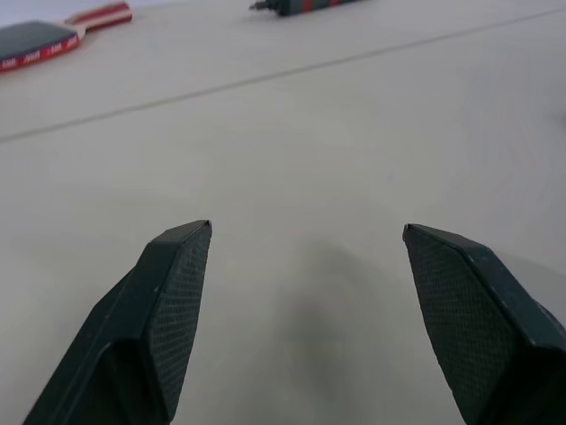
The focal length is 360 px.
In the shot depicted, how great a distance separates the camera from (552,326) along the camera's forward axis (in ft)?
0.186

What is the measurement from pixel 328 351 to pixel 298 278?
0.092ft

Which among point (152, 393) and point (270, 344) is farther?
point (270, 344)

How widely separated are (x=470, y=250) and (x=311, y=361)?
56 millimetres

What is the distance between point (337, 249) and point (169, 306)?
7.8 cm

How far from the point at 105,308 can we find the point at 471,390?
68mm

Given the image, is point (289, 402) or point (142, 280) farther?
point (289, 402)

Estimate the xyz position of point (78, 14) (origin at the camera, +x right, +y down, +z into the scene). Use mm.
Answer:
(-255, -247, 439)

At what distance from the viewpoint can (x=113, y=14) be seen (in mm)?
450

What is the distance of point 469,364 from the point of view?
0.067m

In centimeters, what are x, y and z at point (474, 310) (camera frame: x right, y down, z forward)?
(3.6, 1.8, 6.6)

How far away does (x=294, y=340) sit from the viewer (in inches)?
4.26

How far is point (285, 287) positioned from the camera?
0.402ft

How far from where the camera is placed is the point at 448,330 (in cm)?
7.5

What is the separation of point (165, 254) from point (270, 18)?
0.416m

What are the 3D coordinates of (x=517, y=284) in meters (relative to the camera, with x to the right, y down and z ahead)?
(0.042, 0.013, 0.063)

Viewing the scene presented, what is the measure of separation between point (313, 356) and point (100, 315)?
0.212ft

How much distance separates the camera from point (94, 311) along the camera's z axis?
0.200 ft

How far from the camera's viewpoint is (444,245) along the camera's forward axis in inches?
3.08

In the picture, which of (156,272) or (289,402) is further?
(289,402)

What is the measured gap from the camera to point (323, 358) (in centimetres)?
10.3
